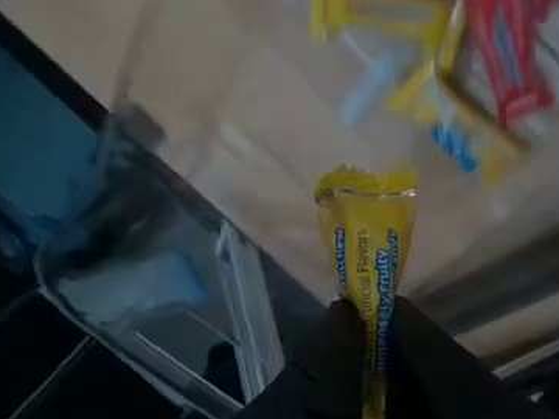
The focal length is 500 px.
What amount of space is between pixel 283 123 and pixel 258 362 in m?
0.13

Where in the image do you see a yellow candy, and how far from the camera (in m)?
[365, 244], 0.096 m

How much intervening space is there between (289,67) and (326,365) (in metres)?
0.18

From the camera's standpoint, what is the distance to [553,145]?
20.1 centimetres

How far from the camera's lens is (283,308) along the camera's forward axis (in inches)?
11.82

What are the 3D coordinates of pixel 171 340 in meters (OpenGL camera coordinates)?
(-0.053, -0.065, -0.252)

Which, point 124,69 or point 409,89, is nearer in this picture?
point 409,89

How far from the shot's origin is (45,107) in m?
0.61

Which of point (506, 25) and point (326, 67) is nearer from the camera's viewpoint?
point (506, 25)

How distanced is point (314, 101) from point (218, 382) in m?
0.15

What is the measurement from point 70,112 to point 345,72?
173mm

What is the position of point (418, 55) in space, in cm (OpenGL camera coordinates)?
(5.4, 6.0, -19.4)

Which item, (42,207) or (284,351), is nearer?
(284,351)

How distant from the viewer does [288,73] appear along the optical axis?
0.24 metres

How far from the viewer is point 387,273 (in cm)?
9.5

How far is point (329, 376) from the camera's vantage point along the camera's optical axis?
0.226 ft

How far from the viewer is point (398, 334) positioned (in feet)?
0.27

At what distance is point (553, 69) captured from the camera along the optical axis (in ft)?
0.60
